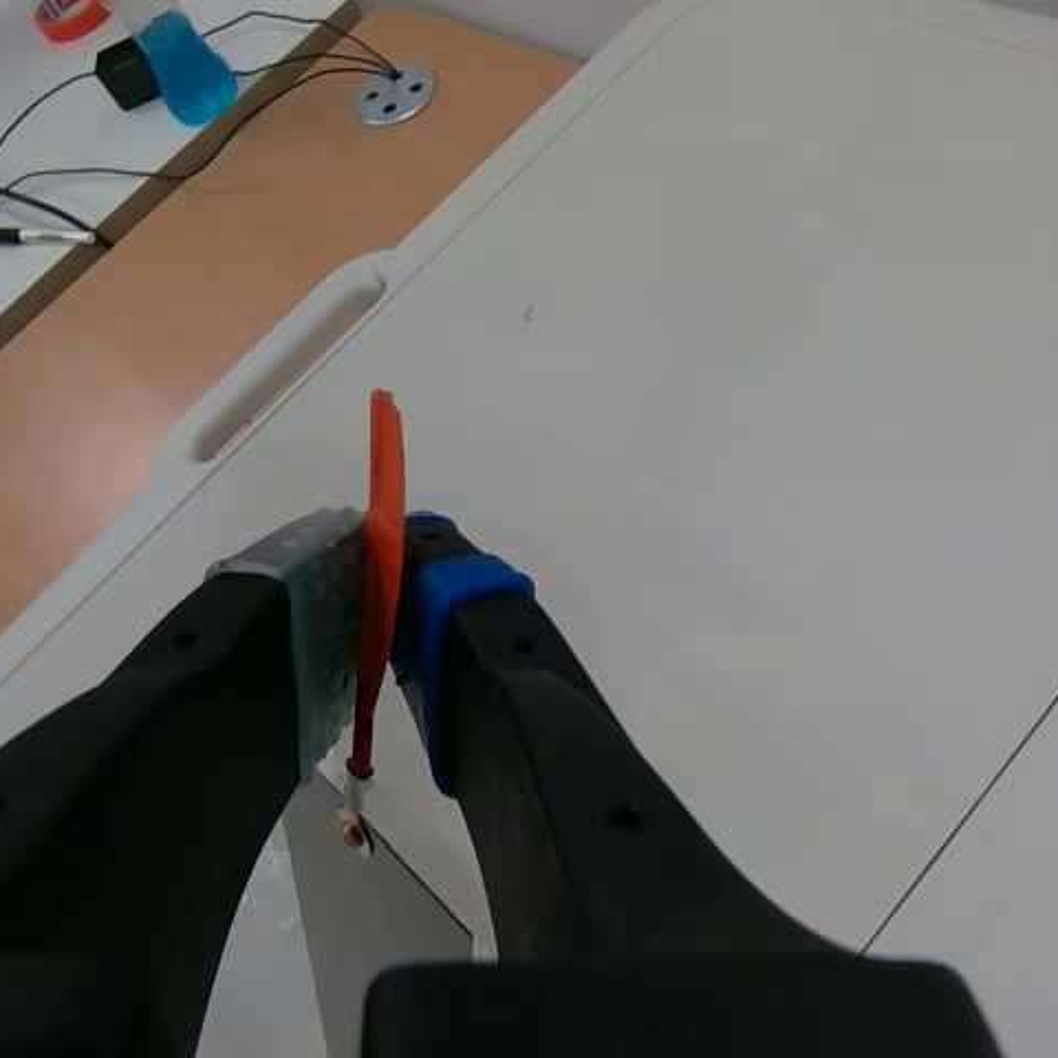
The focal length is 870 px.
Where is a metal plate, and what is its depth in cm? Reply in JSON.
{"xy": [389, 100], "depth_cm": 77.0}
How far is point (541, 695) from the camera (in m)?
0.081
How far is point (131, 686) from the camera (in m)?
0.080
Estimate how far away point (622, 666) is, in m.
0.257
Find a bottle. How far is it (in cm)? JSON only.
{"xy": [192, 76], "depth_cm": 79.7}
